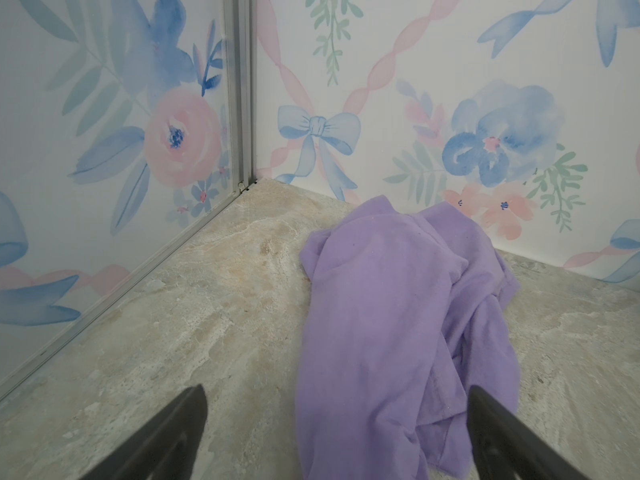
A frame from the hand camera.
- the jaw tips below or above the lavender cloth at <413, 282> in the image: Below
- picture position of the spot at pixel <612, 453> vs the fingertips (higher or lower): Lower
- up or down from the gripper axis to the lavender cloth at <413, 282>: Down
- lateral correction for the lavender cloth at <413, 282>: Right
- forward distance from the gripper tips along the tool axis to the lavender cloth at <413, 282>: 148 mm
